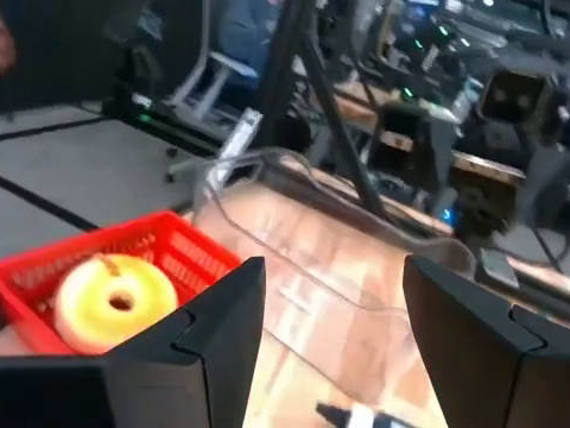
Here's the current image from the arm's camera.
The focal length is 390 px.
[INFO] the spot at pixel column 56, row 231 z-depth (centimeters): 157.9
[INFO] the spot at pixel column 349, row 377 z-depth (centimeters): 33.4
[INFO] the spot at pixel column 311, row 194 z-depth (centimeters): 61.5
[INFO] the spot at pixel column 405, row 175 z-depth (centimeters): 30.9
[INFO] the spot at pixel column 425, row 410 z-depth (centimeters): 32.7
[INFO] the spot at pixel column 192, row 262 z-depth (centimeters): 35.9
